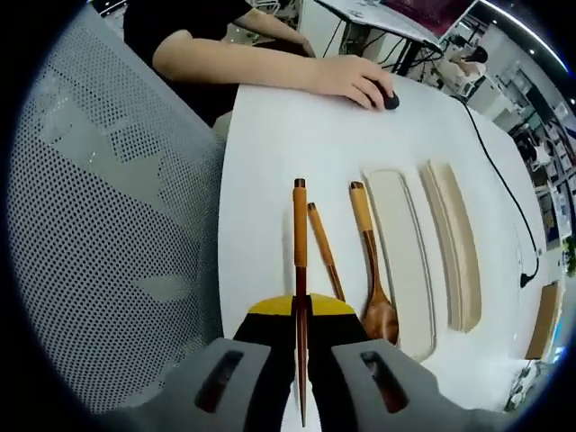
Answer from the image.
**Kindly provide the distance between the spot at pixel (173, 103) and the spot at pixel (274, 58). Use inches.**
Somewhere around 7.0 in.

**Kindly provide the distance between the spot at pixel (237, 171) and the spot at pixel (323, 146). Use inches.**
Somewhere around 4.2 in.

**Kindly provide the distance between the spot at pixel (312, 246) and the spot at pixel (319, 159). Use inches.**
Somewhere around 3.9 in.

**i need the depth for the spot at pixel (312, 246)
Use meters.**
Close to 0.179 m.

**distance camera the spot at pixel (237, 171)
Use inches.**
Maybe 7.9 in.

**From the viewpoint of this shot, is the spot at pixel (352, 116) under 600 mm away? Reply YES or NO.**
YES.

